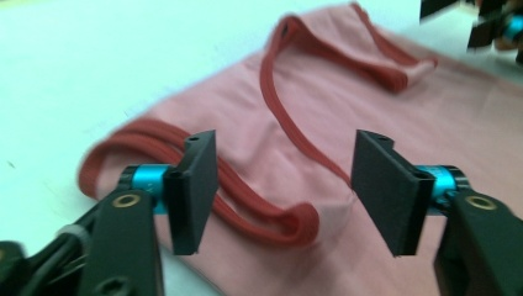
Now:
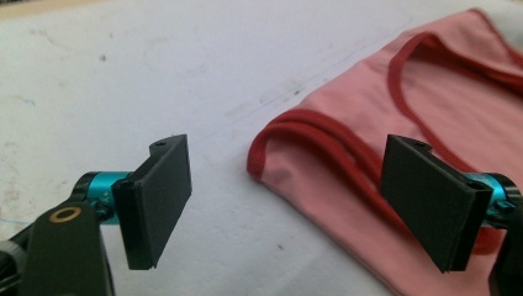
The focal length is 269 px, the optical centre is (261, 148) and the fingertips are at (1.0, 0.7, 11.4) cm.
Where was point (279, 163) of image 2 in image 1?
[113, 179]
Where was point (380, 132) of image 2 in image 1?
[231, 132]
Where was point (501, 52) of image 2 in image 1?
[369, 41]
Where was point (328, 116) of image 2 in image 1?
[168, 123]
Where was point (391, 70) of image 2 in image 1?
[263, 64]
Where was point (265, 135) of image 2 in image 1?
[100, 150]
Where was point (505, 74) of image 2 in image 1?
[370, 60]
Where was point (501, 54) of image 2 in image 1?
[369, 43]
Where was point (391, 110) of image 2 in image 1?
[258, 105]
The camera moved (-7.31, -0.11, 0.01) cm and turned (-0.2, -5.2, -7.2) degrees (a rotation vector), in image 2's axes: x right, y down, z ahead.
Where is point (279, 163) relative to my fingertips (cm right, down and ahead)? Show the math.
Same point in image 1: (113, 179)
Lens distortion: small
Without the rotation = (113, 179) rotated by (0.2, 5.2, 7.2) degrees = (141, 160)
Parallax in x = 141 - 279 = -138 px
Pixels from centre = 141 - 261 = -120 px
Depth = (focal length · move right - pixels from centre · move ahead) / parallax = (269 · (-7.31) - (-120) · 0.01) / (-138) = (-1966.39 - (-1.2)) / (-138) = -1965.19 / (-138) = 14.2 cm
Right of the camera = (x - centre x) · depth / focal length = (279 - 261) · 14.2 / 269 = 1.0 cm
Down from the camera = (y - centre y) · depth / focal length = (163 - 148) · 14.2 / 269 = 0.8 cm
Offset = (right, down, depth) - fingertips = (1.0, 0.8, 14.2) - (1.0, 0.7, 11.4) = (0.0, 0.1, 2.8) cm
Between the fingers? no
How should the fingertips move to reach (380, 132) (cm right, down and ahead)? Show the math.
Same point in image 1: (231, 132)
Lens distortion: small
Without the rotation = (231, 132) rotated by (0.2, 5.2, 7.2) degrees = (258, 129)
Parallax in x = 258 - 380 = -122 px
Pixels from centre = 258 - 261 = -3 px
Depth = (focal length · move right - pixels from centre · move ahead) / parallax = (269 · (-7.31) - (-3) · 0.01) / (-122) = (-1966.39 - (-0.03)) / (-122) = -1966.36 / (-122) = 16.1 cm
Right of the camera = (x - centre x) · depth / focal length = (380 - 261) · 16.1 / 269 = 7.1 cm
Down from the camera = (y - centre y) · depth / focal length = (132 - 148) · 16.1 / 269 = -1.0 cm
Offset = (right, down, depth) - fingertips = (7.1, -1.0, 16.1) - (1.0, 0.7, 11.4) = (6.1, -1.7, 4.7) cm
Between the fingers? no
